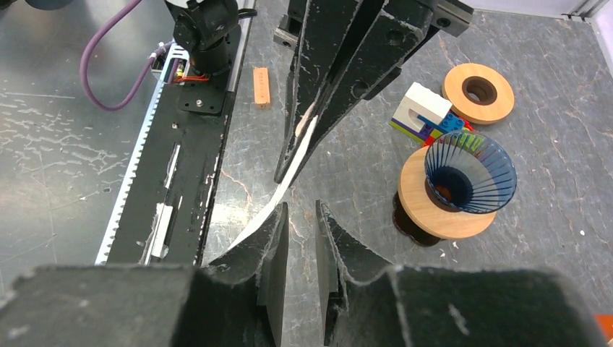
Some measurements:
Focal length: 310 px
Estimate the true distance between pixel column 90, row 258 and pixel column 509, row 176. I need it in cm.
51.2
Estimate the distance from the camera to pixel column 297, row 278. I need it in cm.
41.3
Report the depth value at pixel column 90, row 258. I need it in cm.
40.3
How long would a straight line from pixel column 297, row 278 to pixel column 478, row 215 be (cm)?
23.6
I'd like the distance from the camera to pixel column 76, row 45. I need it in cm.
53.9
